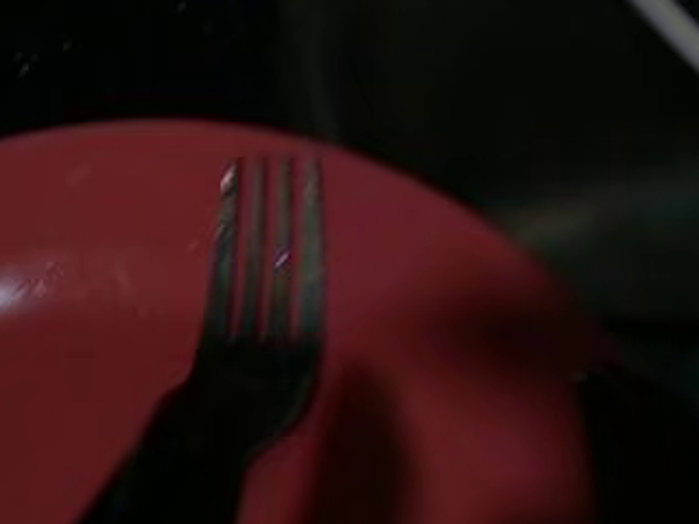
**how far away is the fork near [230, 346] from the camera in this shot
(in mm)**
approximately 158 mm

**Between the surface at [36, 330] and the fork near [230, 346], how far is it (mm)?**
approximately 44 mm

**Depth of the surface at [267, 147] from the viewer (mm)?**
approximately 182 mm

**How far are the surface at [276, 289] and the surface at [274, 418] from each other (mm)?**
approximately 24 mm

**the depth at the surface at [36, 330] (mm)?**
approximately 175 mm

